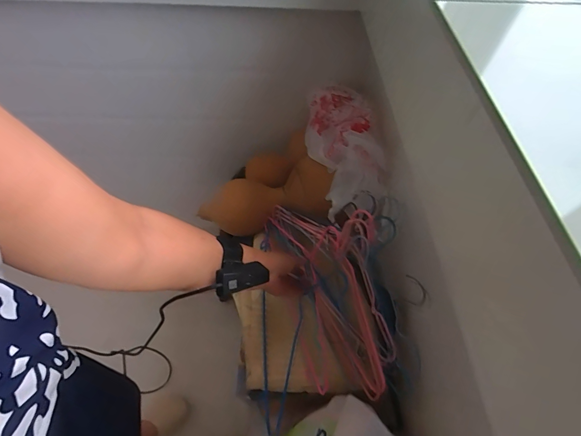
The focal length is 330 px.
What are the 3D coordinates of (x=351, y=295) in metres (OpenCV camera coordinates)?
(0.112, 0.143, 0.605)

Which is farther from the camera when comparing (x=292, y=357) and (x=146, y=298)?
(x=146, y=298)

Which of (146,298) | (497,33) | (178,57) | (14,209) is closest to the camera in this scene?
(14,209)

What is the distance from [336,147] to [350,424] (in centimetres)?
49.3

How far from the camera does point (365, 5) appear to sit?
613 mm

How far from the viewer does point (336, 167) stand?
0.714m

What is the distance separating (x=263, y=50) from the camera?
71.4 cm

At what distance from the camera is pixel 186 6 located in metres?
0.680

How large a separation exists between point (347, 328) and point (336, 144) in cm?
36.7

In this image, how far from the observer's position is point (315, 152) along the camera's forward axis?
2.439 ft

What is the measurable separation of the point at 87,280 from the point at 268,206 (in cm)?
50.4

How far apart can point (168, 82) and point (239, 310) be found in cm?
57.5

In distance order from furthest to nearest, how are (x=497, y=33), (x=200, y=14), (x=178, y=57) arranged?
(x=178, y=57), (x=200, y=14), (x=497, y=33)

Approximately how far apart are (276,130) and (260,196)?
0.679 feet

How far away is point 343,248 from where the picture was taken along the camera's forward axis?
0.603 metres

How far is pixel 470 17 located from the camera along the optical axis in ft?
1.373

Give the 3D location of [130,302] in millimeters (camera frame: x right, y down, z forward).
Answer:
(-548, 287, 1129)

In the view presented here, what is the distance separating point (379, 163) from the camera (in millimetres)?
645

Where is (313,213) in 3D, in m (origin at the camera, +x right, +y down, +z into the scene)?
(0.051, -0.011, 0.729)

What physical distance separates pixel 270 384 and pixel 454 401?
30.9 cm

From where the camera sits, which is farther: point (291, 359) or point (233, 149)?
point (233, 149)

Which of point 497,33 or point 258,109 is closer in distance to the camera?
point 497,33

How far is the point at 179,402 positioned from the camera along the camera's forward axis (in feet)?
3.431
